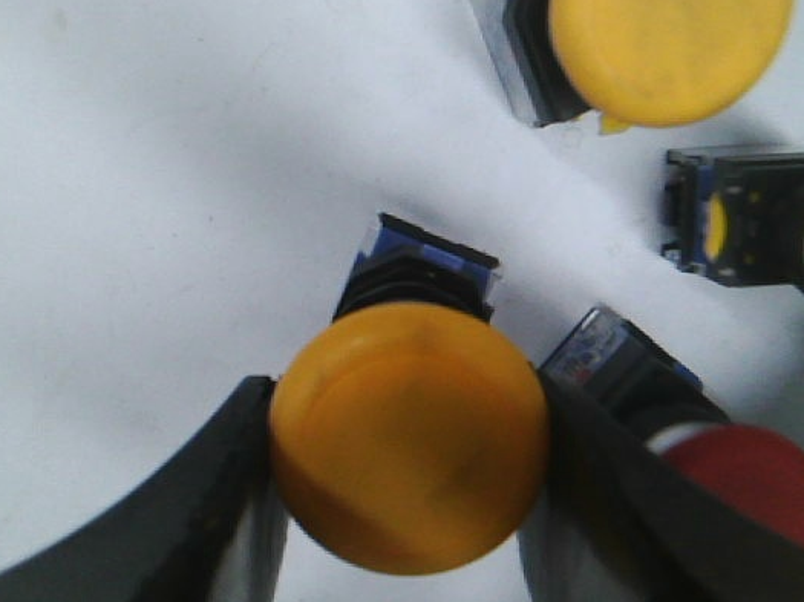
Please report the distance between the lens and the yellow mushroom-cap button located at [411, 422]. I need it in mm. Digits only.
101

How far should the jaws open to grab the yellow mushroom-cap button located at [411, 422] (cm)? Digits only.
3.8

